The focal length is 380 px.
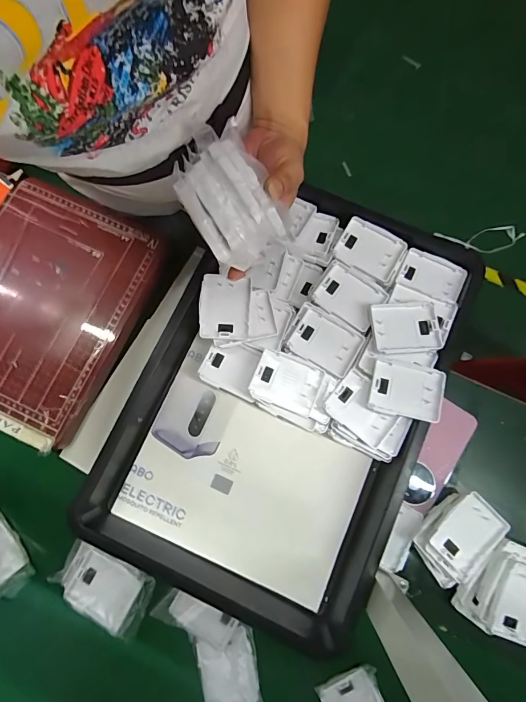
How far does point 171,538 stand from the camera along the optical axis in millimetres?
511

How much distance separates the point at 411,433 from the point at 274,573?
0.853ft

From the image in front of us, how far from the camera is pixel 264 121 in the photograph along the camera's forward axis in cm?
40.4

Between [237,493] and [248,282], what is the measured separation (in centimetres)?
29.5

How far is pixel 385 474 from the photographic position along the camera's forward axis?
49.9 cm

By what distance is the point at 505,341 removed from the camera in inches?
58.07

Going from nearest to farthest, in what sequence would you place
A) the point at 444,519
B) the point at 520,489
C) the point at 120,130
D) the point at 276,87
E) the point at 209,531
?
1. the point at 120,130
2. the point at 276,87
3. the point at 444,519
4. the point at 209,531
5. the point at 520,489

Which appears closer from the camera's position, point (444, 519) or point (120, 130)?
point (120, 130)

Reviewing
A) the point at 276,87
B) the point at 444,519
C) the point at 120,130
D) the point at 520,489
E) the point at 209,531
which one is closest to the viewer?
the point at 120,130

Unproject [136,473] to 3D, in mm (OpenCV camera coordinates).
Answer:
(-178, 173, 528)

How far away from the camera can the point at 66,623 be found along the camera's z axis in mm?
548

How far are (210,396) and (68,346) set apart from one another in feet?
0.69

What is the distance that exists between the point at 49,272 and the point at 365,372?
470 millimetres

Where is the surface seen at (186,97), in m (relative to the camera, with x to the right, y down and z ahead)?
(-0.068, -0.227, 0.336)

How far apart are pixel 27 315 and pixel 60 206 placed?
0.17m

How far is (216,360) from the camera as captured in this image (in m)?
0.53

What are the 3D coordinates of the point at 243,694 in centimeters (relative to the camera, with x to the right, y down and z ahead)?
(-2.4, 42.8, 46.8)

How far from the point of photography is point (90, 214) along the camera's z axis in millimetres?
560

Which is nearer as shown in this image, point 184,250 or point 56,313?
point 56,313

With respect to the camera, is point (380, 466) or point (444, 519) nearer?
point (444, 519)

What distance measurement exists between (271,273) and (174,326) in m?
0.15

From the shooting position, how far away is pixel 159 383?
537 mm

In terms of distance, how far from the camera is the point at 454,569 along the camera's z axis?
46.4 centimetres
